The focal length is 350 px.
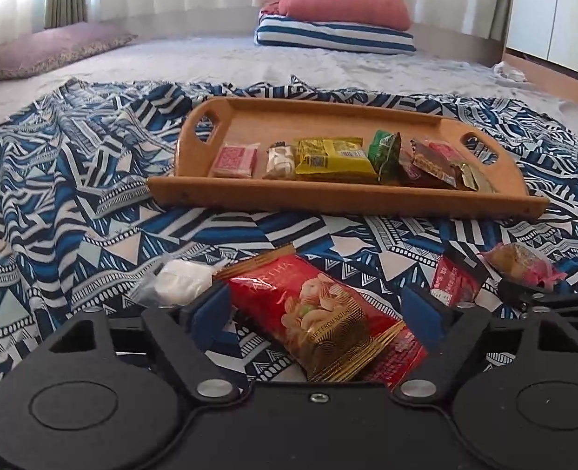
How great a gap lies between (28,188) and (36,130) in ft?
0.69

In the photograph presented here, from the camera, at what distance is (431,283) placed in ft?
0.67

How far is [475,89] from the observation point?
832 millimetres

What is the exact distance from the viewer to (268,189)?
27.4cm

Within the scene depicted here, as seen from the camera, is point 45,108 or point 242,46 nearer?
point 45,108

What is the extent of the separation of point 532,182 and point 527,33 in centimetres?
139.8

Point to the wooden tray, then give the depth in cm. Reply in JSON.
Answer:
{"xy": [349, 194], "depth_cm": 27.8}

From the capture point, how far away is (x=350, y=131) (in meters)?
0.43

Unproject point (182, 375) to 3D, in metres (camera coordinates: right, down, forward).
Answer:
(-0.023, 0.030, 0.067)

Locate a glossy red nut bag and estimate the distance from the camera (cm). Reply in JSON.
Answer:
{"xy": [321, 320], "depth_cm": 15.5}

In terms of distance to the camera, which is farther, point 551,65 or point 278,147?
point 551,65

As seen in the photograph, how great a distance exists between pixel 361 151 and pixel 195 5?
1563mm

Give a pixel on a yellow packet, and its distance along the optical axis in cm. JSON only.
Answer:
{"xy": [335, 152], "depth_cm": 32.4}

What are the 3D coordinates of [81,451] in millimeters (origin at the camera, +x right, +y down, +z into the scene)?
(-35, 37, 42)

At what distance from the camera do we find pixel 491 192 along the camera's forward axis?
285 millimetres

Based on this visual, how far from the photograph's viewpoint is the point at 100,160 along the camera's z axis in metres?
0.32

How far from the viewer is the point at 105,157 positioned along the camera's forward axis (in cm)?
32.4

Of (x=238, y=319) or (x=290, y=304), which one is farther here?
(x=238, y=319)

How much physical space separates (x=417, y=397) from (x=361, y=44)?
1382 millimetres

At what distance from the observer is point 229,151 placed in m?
0.34
